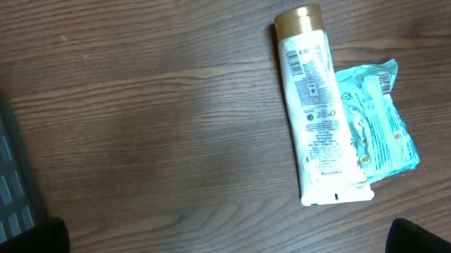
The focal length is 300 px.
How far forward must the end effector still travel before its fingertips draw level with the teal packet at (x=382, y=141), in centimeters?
21.0 centimeters.
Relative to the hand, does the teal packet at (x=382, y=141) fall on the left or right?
Right.
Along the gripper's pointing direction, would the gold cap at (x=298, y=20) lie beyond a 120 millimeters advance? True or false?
True.
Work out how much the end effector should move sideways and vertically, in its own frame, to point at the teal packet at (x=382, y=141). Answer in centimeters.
17.1 centimeters to the right; 8.0 centimeters down.
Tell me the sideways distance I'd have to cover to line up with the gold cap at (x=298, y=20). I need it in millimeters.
74 millimeters to the right.
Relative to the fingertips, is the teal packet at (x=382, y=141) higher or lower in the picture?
Higher.
